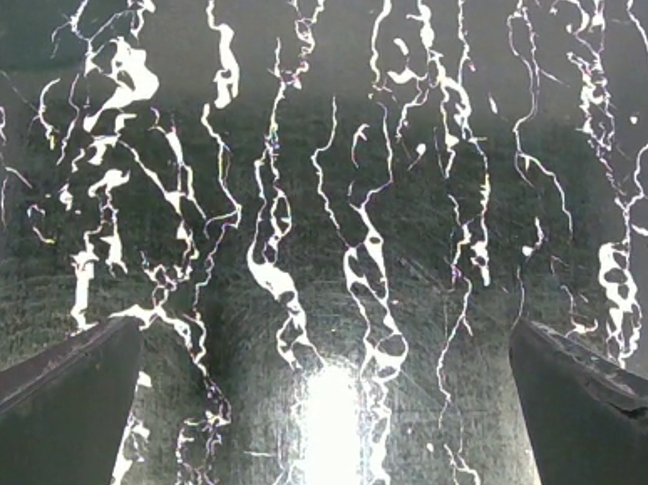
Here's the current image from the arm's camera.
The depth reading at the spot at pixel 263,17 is 39.6 cm.
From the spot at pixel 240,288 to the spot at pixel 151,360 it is 6.0 cm.
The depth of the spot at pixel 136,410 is 33.6 cm.
